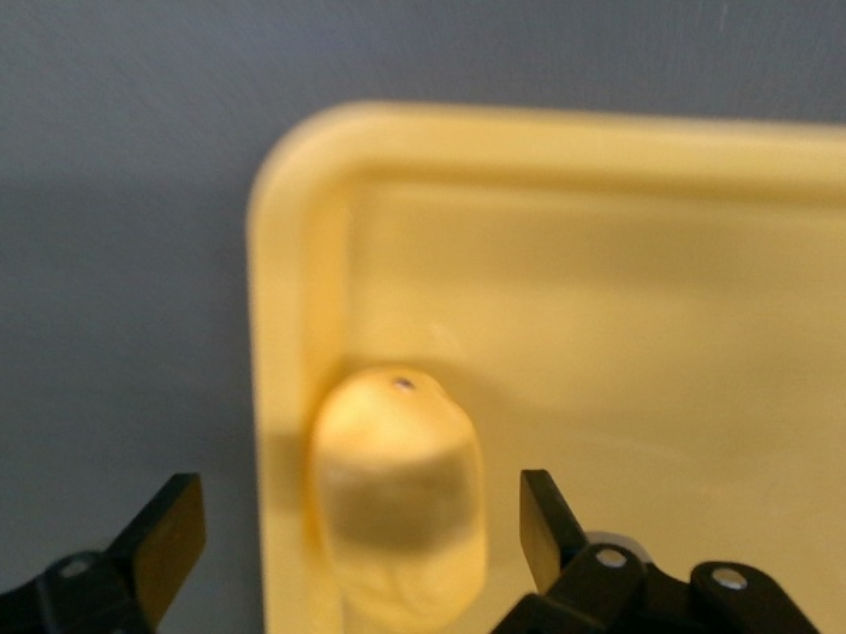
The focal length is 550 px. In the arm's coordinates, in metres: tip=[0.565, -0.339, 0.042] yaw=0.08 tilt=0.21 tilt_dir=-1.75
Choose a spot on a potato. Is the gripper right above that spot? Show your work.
Potato: pixel (396, 490)
Where the gripper would land: (363, 507)
Gap right in the picture: about 0.010 m
Gap up in the picture: about 0.007 m
Picture right, in the arm's axes = (cos(yaw), sin(yaw)) = (cos(0.08), sin(0.08)) = (0.997, 0.080)
Picture up, in the arm's axes = (-sin(yaw), cos(yaw)) = (-0.080, 0.997)
Move = gap right * picture right + gap up * picture up = 0.010 * (0.997, 0.080) + 0.007 * (-0.080, 0.997) = (0.009, 0.008) m
Target = tip + move = (0.565, -0.339) + (0.009, 0.008) = (0.574, -0.331) m
Length of the move = sqrt(0.009^2 + 0.008^2) = 0.012 m
Lined up (within 0.02 m)? 0.012 < 0.02, so yes
